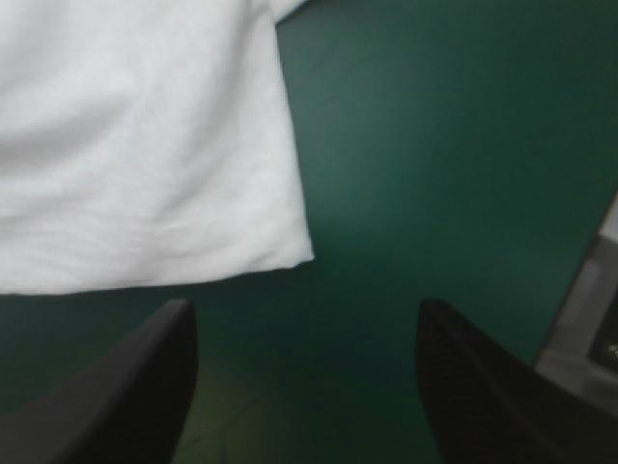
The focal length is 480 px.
(1) vertical distance from gripper axis to the white cloth at 149,168 (tool frame)? A rough figure will do.
Solution: up 2 centimeters
(2) Find the left/right offset of the white cloth at 149,168 relative to the tips of the gripper. A rough figure will do.
Solution: left 6 centimeters
